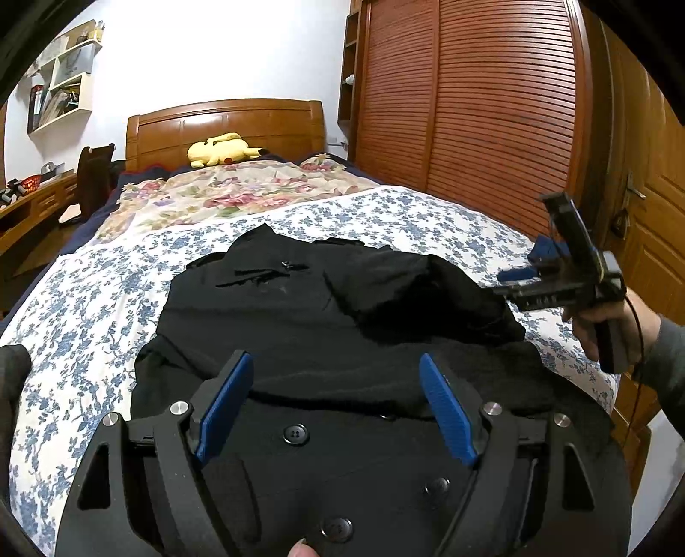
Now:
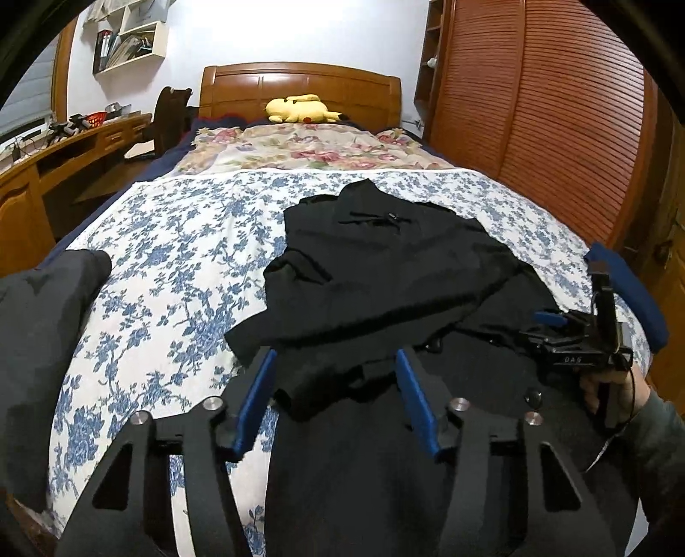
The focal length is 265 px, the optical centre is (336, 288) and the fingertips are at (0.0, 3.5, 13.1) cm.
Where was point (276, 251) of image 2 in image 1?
[155, 333]
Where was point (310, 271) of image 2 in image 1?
[174, 356]
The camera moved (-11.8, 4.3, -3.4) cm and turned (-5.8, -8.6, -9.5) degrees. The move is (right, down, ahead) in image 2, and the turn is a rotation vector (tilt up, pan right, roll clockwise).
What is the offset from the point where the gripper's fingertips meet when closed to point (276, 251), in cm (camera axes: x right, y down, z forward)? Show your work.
Same point in image 1: (155, 333)
Lens distortion: too large to triangulate
Estimated depth ≈ 36.7 cm
Right of the camera ≈ -8.5 cm
Down from the camera ≈ -5.3 cm
Offset = (right, down, depth) - fingertips = (-8.5, -5.3, 36.7) - (0.0, 3.5, 13.1) = (-8.5, -8.8, 23.6) cm
If I closed now, would that point be between the fingertips? no
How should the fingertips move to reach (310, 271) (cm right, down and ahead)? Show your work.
Same point in image 1: (174, 356)
Lens distortion: too large to triangulate
Estimated depth ≈ 31.1 cm
Right of the camera = (x - centre x) × depth / focal length = (310 - 336) × 31.1 / 265 = -3.1 cm
Down from the camera = (y - centre y) × depth / focal length = (271 - 288) × 31.1 / 265 = -2.0 cm
Offset = (right, down, depth) - fingertips = (-3.1, -2.0, 31.1) - (0.0, 3.5, 13.1) = (-3.1, -5.5, 18.0) cm
If I closed now, would that point be between the fingertips? no
